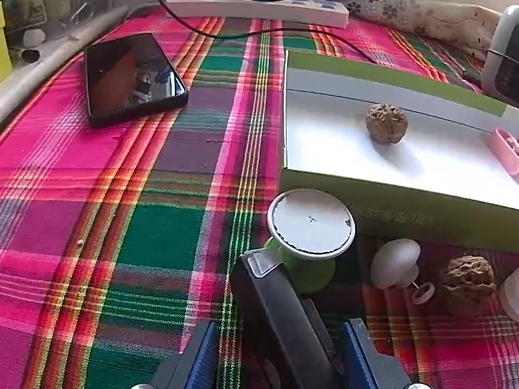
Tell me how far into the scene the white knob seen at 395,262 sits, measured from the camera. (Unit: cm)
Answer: Roughly 13.1 cm.
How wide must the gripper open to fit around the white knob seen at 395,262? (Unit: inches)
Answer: Best guess: 0.8 in.
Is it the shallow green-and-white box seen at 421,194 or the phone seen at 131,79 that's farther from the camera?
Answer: The farther one is the phone.
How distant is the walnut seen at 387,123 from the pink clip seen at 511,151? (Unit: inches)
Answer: Best guess: 4.6 in.
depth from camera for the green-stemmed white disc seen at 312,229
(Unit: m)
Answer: Looks like 0.124 m.
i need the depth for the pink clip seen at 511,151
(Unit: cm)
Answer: About 21.5 cm.
